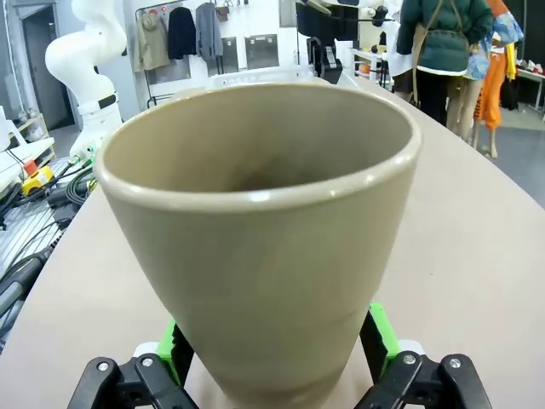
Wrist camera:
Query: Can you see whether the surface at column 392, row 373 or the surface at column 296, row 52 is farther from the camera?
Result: The surface at column 296, row 52.
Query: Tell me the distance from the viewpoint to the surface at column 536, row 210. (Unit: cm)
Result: 28.8 cm.
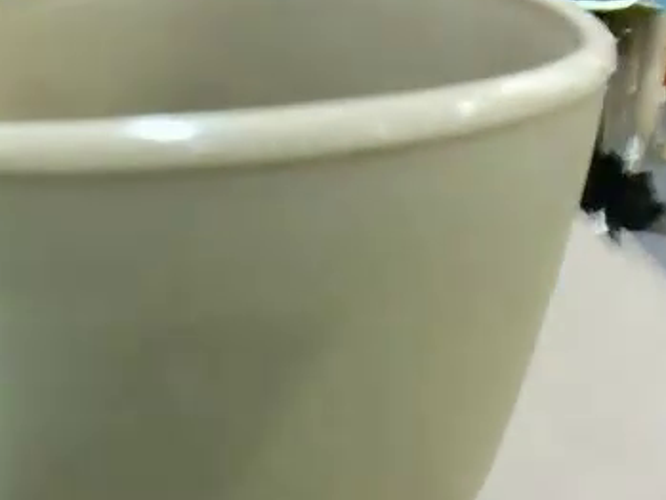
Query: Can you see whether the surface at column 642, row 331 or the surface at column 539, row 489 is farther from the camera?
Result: The surface at column 642, row 331.
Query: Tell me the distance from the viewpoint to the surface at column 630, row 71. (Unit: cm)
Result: 204.4 cm.
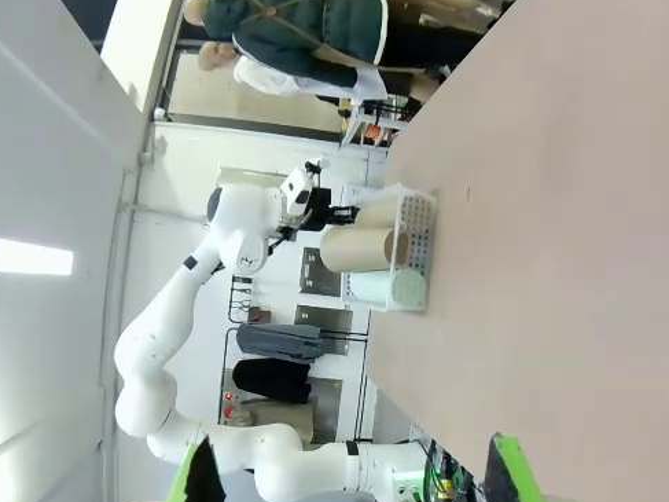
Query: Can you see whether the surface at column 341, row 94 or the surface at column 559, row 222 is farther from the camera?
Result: The surface at column 341, row 94.
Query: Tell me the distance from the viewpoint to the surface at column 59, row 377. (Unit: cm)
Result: 302.0 cm.
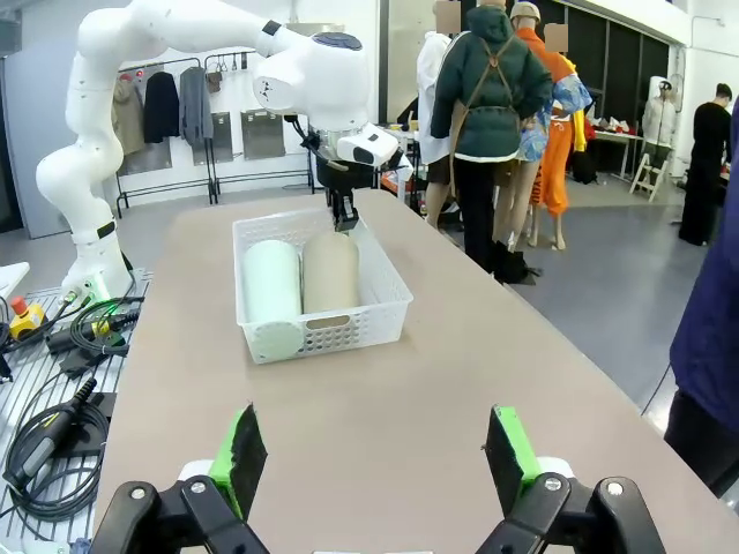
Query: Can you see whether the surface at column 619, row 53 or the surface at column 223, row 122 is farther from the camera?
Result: The surface at column 619, row 53.
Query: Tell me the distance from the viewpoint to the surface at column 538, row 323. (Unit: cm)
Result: 58.3 cm.
